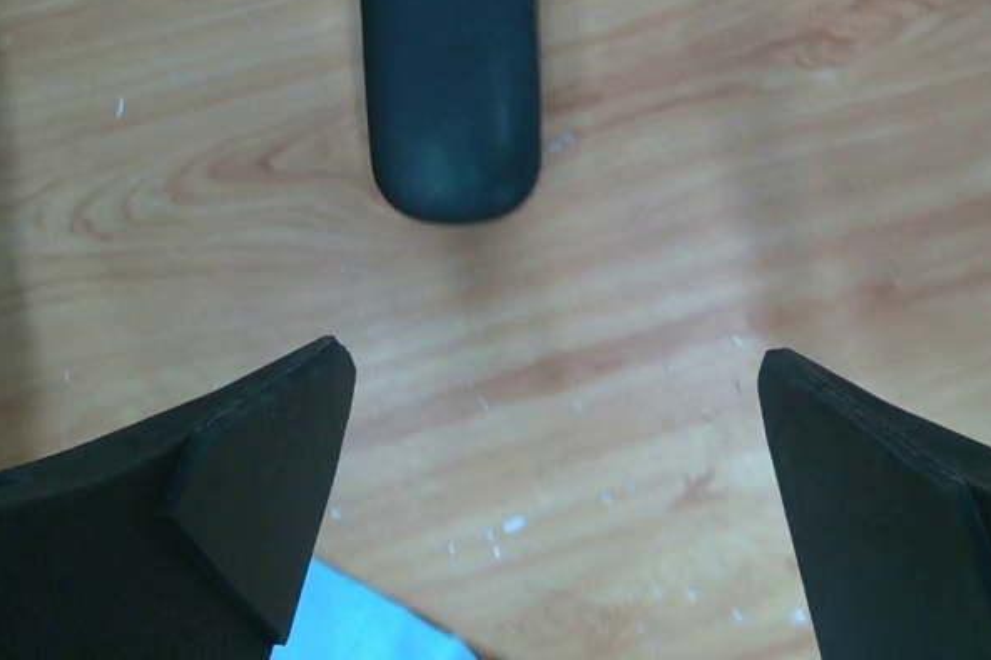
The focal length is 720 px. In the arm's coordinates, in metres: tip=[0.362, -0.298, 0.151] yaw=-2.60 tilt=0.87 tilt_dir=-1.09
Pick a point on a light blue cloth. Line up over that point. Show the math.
Light blue cloth: at (351, 625)
Spot straight below the gripper: (531, 310)
Offset right in the image: about -0.070 m
Offset up in the image: about -0.127 m
Image right, in the arm's axes = (cos(yaw), sin(yaw)) = (cos(-2.60), sin(-2.60)) = (-0.857, -0.516)
Image up, in the arm's axes = (-sin(yaw), cos(yaw)) = (0.516, -0.857)
Move = offset right * image right + offset up * image up = -0.070 * (-0.857, -0.516) + (-0.127) * (0.516, -0.857) = (-0.006, 0.145) m
Target = tip + move = (0.362, -0.298) + (-0.006, 0.145) = (0.356, -0.153) m
Length of the move = sqrt((-0.006)^2 + 0.145^2) = 0.145 m
Lined up to begin with (within 0.02 m)? 0.145 >= 0.02, so no
